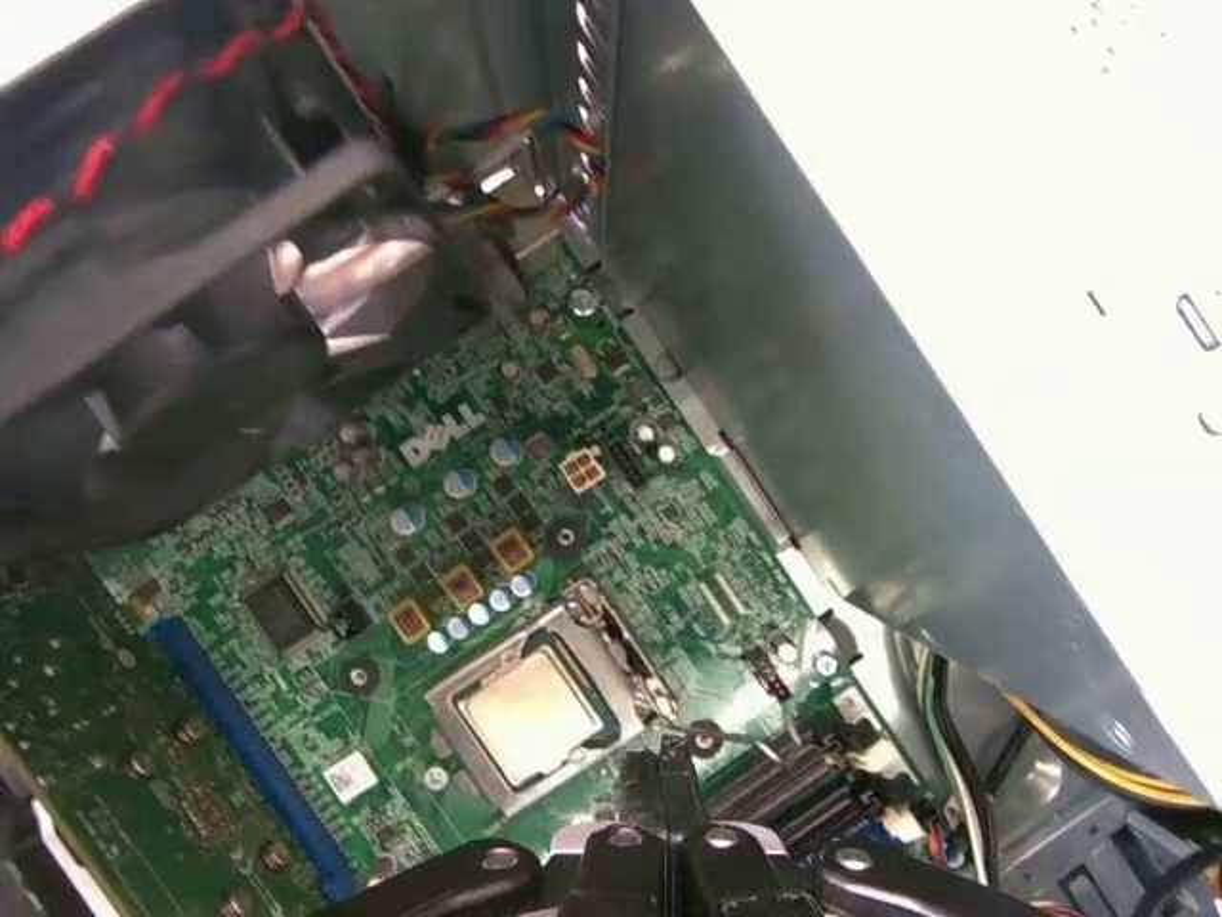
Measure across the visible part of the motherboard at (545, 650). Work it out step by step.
Physical size ≈ 16.9 cm
Endpoints: (243, 855), (751, 511)
Size in the image = √((751 − 243)² + (855 − 511)²) = 614 px
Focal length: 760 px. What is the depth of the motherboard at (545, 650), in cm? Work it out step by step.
Depth = focal length × physical size / size in the image = 760 × 16.9 / 614 = 20.9 cm
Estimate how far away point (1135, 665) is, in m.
0.090
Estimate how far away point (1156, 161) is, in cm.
8.9
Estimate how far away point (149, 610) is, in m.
0.224
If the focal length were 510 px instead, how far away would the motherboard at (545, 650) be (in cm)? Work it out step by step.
Depth = focal length × physical size / size in the image = 510 × 16.9 / 614 = 14.0 cm
